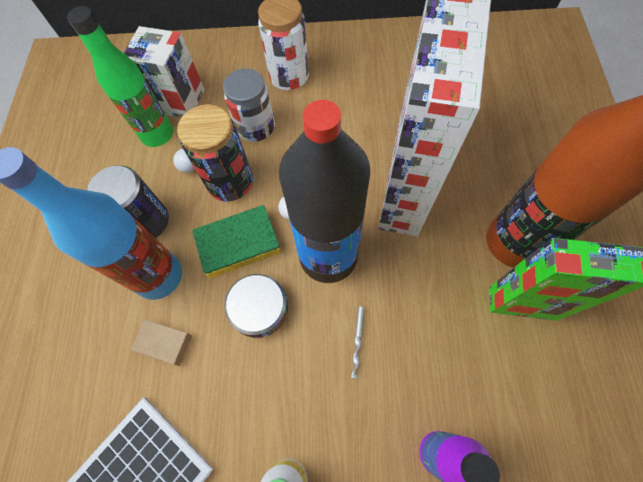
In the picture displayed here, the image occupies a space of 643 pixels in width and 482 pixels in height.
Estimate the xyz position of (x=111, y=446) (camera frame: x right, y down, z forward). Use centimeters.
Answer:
(-26.3, 25.8, 49.1)

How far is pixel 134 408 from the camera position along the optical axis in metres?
0.510

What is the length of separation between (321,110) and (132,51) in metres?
0.454

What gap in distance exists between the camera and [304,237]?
441 millimetres

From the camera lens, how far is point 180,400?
0.525m

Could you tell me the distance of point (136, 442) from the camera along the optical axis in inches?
19.37

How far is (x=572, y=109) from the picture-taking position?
68.4cm

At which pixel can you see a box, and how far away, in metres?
[569, 278], 0.403 metres

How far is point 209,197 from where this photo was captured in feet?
2.110

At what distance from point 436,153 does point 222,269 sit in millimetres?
334

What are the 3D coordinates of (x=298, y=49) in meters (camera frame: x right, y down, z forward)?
(-0.038, -0.311, 0.647)

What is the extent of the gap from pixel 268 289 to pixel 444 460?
286mm

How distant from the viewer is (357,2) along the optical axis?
841 millimetres

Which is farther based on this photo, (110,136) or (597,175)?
(110,136)

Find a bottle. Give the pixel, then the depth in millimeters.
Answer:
(459, 463), 375 millimeters

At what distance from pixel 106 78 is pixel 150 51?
93mm

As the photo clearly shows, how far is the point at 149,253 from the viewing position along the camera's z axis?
48.9 cm
